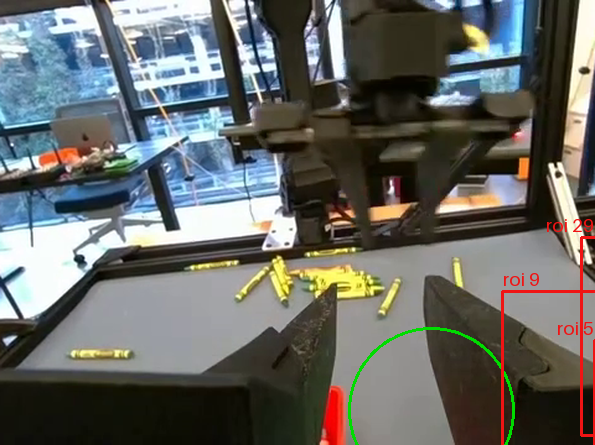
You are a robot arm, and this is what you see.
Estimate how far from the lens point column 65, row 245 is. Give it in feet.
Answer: Depth: 10.7 ft.
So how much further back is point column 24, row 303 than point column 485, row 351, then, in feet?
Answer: 8.1 ft.
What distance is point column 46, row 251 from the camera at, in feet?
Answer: About 10.6 ft.
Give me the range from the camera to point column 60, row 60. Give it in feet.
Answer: It's about 10.6 ft away.
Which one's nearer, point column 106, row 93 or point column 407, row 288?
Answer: Point column 407, row 288, it seems.
